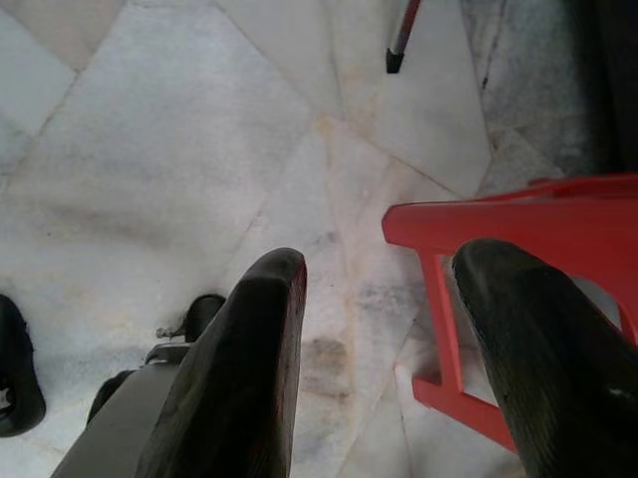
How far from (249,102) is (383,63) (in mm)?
233

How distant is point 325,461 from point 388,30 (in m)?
0.72

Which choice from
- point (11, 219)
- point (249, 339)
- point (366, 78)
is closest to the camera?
point (249, 339)

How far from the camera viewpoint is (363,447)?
0.67 metres

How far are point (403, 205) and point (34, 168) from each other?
549 mm

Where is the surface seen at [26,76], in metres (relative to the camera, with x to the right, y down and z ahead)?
(-0.414, -0.227, 0.564)

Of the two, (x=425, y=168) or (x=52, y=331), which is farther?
(x=425, y=168)

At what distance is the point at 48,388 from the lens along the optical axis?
574 mm

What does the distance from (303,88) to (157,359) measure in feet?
1.50

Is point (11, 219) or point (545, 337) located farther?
point (11, 219)

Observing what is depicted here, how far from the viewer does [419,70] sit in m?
0.68

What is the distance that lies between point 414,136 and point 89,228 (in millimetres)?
528

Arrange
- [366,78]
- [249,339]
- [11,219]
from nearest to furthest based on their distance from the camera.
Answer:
[249,339] < [11,219] < [366,78]

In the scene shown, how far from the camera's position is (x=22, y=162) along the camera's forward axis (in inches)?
22.21

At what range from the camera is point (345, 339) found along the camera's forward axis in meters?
0.66

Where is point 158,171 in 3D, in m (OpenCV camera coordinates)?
(-0.243, -0.097, 0.600)

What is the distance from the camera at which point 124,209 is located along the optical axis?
591 millimetres

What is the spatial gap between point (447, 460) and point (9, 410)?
26.54 inches

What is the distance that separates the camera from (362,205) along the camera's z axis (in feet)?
2.18

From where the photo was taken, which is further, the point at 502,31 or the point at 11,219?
the point at 502,31

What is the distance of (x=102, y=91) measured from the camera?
1.914ft

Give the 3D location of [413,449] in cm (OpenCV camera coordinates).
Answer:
(15.7, 36.2, 68.5)

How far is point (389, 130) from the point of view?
0.67 meters
